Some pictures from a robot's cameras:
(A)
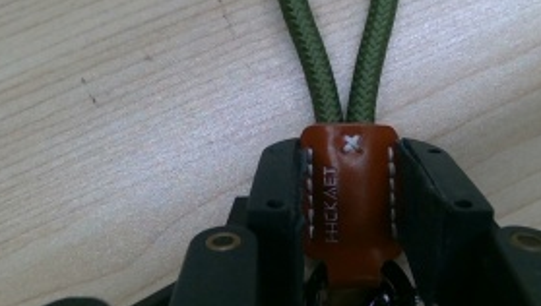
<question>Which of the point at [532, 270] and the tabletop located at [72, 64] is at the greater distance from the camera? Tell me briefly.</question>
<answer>The tabletop located at [72, 64] is the more distant one.</answer>
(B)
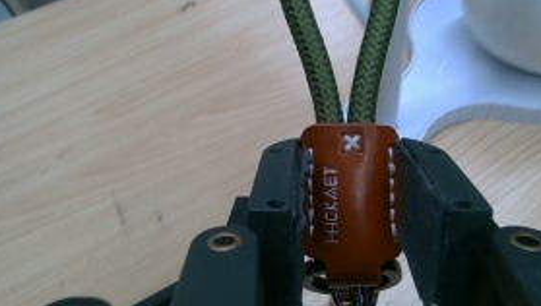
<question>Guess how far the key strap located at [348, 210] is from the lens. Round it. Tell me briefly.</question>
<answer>Looks like 9 cm.</answer>
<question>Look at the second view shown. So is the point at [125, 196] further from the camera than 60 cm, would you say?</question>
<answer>No.</answer>
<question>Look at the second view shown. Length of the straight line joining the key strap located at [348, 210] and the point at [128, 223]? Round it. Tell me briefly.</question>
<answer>Looks like 21 cm.</answer>
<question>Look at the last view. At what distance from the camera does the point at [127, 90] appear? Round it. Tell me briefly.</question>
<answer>I'd say 35 cm.</answer>
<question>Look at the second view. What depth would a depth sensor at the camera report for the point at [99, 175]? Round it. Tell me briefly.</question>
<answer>30 cm, roughly.</answer>
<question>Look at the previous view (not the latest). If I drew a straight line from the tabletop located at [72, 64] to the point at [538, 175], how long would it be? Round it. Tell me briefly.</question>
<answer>I get 13 cm.</answer>
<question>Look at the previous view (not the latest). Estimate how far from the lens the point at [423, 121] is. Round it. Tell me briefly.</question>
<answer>Depth: 11 cm.</answer>
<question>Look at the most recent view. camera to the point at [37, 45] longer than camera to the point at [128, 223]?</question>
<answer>Yes.</answer>
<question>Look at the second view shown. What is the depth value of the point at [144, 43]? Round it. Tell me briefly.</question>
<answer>I'd estimate 38 cm.</answer>
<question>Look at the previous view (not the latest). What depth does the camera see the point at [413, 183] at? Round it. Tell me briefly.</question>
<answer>Roughly 8 cm from the viewpoint.</answer>
